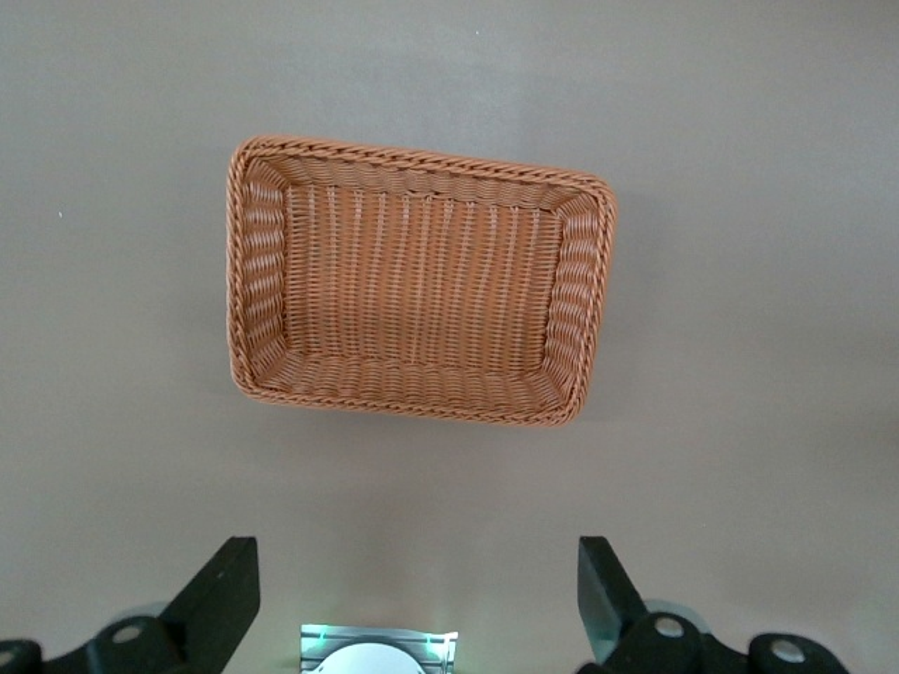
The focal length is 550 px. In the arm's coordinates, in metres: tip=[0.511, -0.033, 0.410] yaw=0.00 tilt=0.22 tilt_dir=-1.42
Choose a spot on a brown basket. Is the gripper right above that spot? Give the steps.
Brown basket: pixel (408, 281)
Spot straight below the gripper: (429, 284)
Offset right in the image ≈ -0.022 m
Offset up in the image ≈ 0.004 m
Image right, in the arm's axes = (cos(yaw), sin(yaw)) = (cos(0.00), sin(0.00)) = (1.000, 0.000)
Image up, in the arm's axes = (-sin(yaw), cos(yaw)) = (0.000, 1.000)
Move = offset right · image right + offset up · image up = -0.022 · (1.000, 0.000) + 0.004 · (0.000, 1.000) = (-0.022, 0.004) m
Goal = tip + move = (0.511, -0.033) + (-0.022, 0.004) = (0.489, -0.029) m
Length of the move = √((-0.022)² + 0.004²) = 0.022 m
Lined up (within 0.02 m)? 0.022 ≥ 0.02, so no
